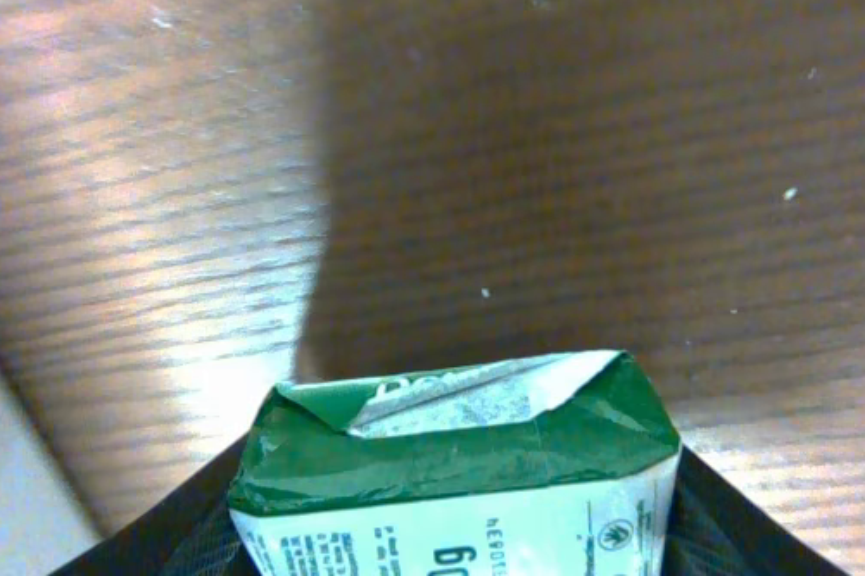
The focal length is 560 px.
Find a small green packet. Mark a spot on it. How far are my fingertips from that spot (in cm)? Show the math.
Where the fingertips would meet: pixel (461, 468), depth ~ 9.5 cm
Small green packet: pixel (480, 469), depth ~ 6.6 cm
Forward = object depth - fingertip depth = 6.6 - 9.5 = -2.9 cm
Right of the fingertips ~ 0.2 cm
Down from the fingertips ~ -1.0 cm
Straight-line distance = sqrt(forward**2 + right**2 + down**2) = sqrt((-2.9)**2 + 0.2**2 + (-1.0)**2) = 3.1 cm
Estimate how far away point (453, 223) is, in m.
0.090
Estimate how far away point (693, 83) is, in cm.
8.0
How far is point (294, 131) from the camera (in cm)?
8.8
